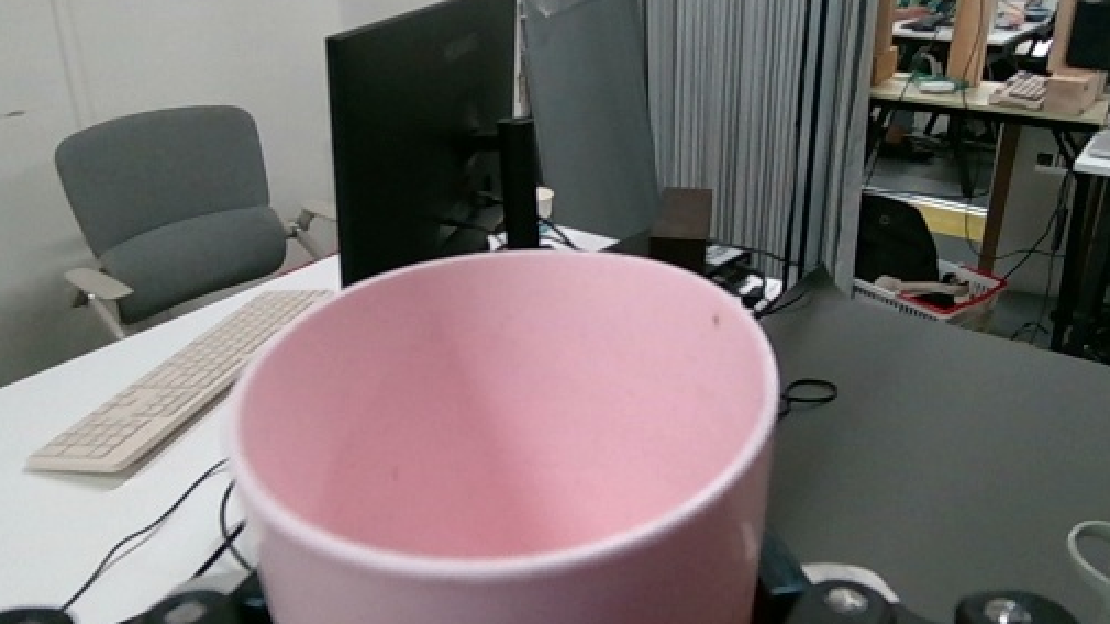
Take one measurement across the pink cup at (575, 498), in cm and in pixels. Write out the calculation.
Real size: about 5.8 cm
Endpoints: (242, 498), (763, 498)
Size in the image = 763 - 242 = 521 px
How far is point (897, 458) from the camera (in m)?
0.910
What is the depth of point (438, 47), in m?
0.902
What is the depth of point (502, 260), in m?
0.140
